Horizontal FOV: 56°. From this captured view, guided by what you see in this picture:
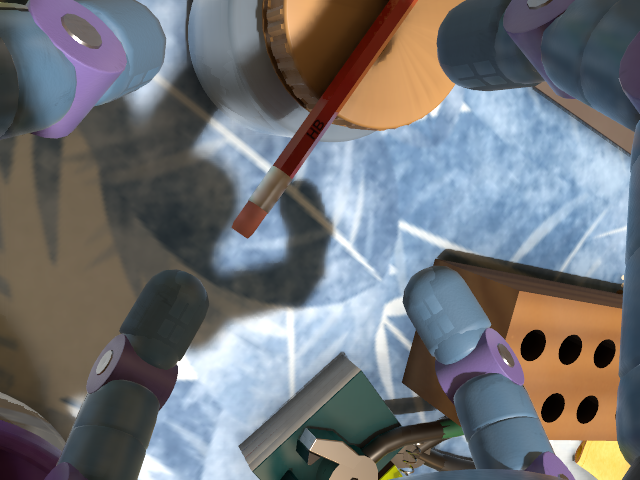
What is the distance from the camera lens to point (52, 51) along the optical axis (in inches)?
4.01

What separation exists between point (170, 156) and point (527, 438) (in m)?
0.192

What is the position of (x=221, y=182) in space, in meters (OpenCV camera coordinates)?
(-0.047, -0.028, 0.289)

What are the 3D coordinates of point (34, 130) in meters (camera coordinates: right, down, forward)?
(-0.051, -0.020, 0.108)

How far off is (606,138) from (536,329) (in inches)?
6.50

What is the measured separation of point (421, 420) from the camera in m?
0.375

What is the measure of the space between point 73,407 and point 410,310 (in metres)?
0.178

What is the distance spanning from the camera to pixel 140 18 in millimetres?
131

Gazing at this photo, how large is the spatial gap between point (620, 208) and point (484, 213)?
120 mm

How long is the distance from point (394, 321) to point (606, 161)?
0.185 m

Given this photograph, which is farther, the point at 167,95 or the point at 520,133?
the point at 520,133

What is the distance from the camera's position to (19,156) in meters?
0.249

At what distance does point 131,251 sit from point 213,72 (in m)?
0.092

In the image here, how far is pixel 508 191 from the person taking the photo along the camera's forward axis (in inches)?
14.49

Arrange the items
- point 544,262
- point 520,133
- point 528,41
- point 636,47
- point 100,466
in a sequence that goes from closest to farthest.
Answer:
point 636,47 < point 528,41 < point 100,466 < point 520,133 < point 544,262

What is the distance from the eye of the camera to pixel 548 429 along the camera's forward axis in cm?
32.4

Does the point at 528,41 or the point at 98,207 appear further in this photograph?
the point at 98,207

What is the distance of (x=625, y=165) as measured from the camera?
409 mm

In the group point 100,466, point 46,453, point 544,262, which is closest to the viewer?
point 100,466

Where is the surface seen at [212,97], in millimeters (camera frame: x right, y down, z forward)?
(-48, -63, 267)

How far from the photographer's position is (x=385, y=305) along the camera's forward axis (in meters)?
0.345

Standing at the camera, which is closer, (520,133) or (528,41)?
(528,41)

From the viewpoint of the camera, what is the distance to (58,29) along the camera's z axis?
0.107 m
